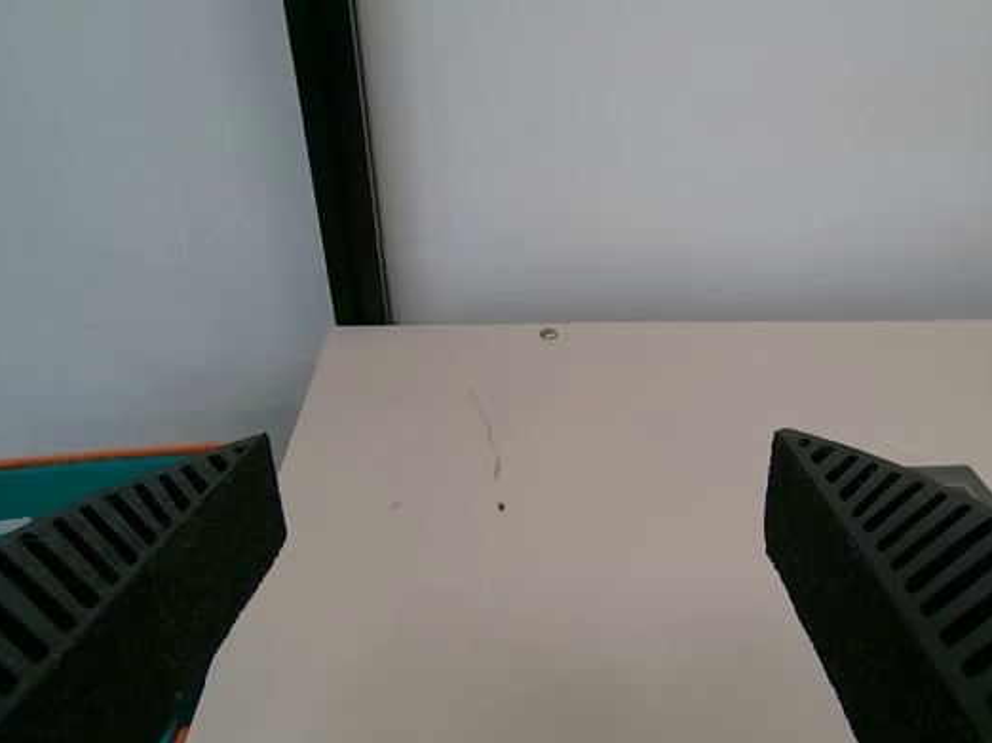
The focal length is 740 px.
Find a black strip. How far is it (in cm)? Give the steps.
Pixel: (348, 189)
Edges: (310, 166), (369, 157)
Span in the image = √((369 − 310)² + (166 − 157)²) = 60 px
Actual span ≈ 4.1 cm
Distance = focal length × actual span ÷ span in the image = 740 × 4.1 ÷ 60 = 50.6 cm
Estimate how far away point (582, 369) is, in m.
0.540
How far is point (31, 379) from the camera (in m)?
0.629
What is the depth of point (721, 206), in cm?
59.9
